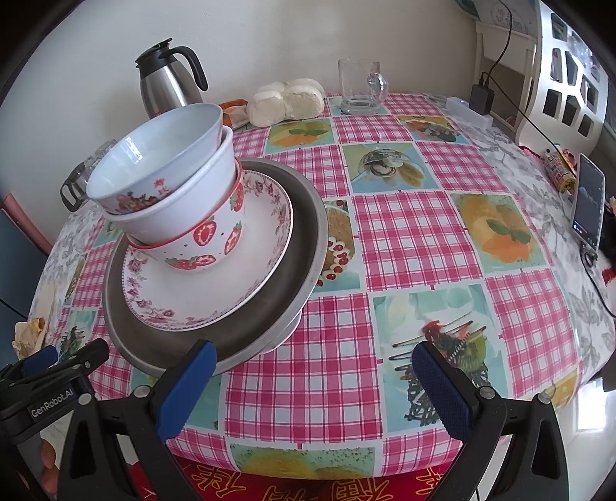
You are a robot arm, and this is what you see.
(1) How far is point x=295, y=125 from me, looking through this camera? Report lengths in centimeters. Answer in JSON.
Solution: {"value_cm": 37.8}
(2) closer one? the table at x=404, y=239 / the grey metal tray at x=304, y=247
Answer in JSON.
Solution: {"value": "grey metal tray"}
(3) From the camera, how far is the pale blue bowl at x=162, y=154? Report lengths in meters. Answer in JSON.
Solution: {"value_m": 0.151}
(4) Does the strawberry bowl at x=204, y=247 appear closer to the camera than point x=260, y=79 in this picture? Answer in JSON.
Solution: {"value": true}
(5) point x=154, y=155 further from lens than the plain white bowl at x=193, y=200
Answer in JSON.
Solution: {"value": true}
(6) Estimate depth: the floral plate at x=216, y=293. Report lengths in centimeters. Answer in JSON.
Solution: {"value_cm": 18.3}
